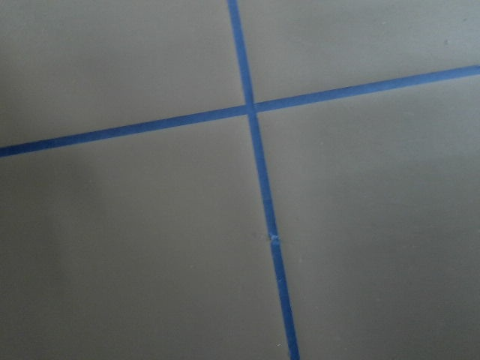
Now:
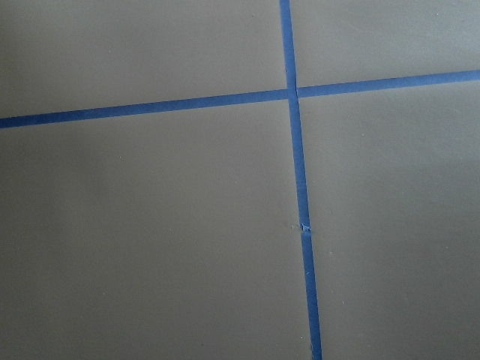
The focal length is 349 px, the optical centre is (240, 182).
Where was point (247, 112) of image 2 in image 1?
[209, 130]
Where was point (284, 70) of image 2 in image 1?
[241, 88]
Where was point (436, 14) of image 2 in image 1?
[383, 23]
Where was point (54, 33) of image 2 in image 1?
[20, 68]
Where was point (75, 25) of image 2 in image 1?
[40, 59]
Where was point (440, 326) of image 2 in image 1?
[413, 324]
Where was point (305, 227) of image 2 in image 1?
[273, 236]
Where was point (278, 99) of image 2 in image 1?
[238, 115]
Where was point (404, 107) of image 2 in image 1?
[359, 114]
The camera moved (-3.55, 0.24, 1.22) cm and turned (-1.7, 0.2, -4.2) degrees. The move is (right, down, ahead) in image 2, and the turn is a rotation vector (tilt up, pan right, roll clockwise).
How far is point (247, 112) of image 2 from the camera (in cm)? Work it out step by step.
Match in image 1: (209, 130)
Lens distortion: small
Without the rotation = (209, 130) rotated by (1.7, -0.2, 4.2) degrees = (212, 117)
Parallax in x = 212 - 247 = -35 px
Pixels from centre = 212 - 240 = -28 px
Depth = (focal length * move right - pixels from centre * move ahead) / parallax = (349 * (-3.55) - (-28) * 1.22) / (-35) = (-1238.95 - (-34.16)) / (-35) = -1204.79 / (-35) = 34.4 cm
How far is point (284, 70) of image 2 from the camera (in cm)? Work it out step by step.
Match in image 1: (241, 88)
Lens distortion: small
Without the rotation = (241, 88) rotated by (1.7, -0.2, 4.2) degrees = (247, 77)
Parallax in x = 247 - 284 = -37 px
Pixels from centre = 247 - 240 = 7 px
Depth = (focal length * move right - pixels from centre * move ahead) / parallax = (349 * (-3.55) - 7 * 1.22) / (-37) = (-1238.95 - 8.54) / (-37) = -1247.49 / (-37) = 33.7 cm
